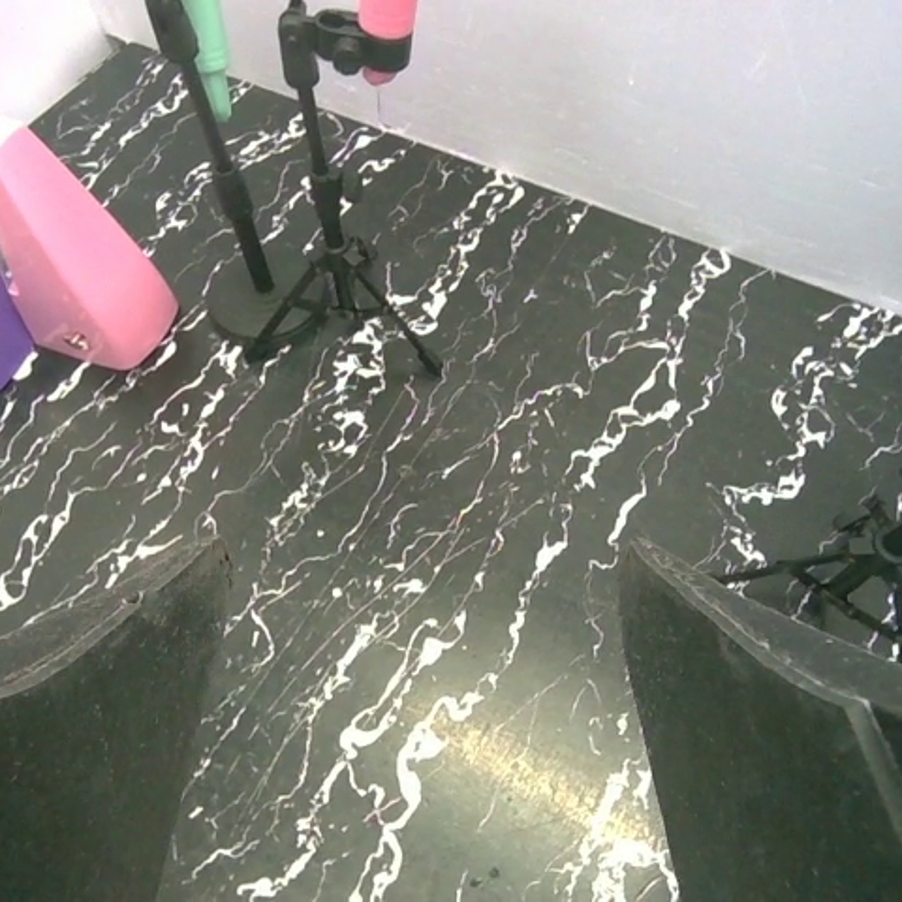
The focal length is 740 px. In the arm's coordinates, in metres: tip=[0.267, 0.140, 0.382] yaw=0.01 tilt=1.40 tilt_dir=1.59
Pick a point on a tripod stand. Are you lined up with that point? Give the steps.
Tripod stand: pixel (874, 545)
Where the gripper would land if lowered straight down: (457, 787)
Error right in the image ≈ 0.248 m
Error up in the image ≈ 0.115 m
Image right, in the arm's axes = (cos(yaw), sin(yaw)) = (cos(0.01), sin(0.01)) = (1.000, 0.010)
Image up, in the arm's axes = (-sin(yaw), cos(yaw)) = (-0.010, 1.000)
Move = error right × image right + error up × image up = 0.248 × (1.000, 0.010) + 0.115 × (-0.010, 1.000) = (0.247, 0.117) m
New position = tip + move = (0.267, 0.140) + (0.247, 0.117) = (0.514, 0.257) m
Distance to move = √(0.247² + 0.117²) = 0.273 m
Lined up (within 0.02 m)? 0.273 ≥ 0.02, so no
